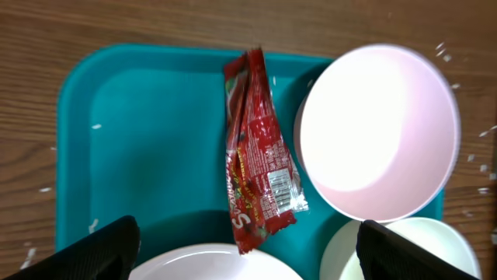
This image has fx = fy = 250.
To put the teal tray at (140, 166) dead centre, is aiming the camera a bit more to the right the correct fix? No.
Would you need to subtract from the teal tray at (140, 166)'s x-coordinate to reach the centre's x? No.
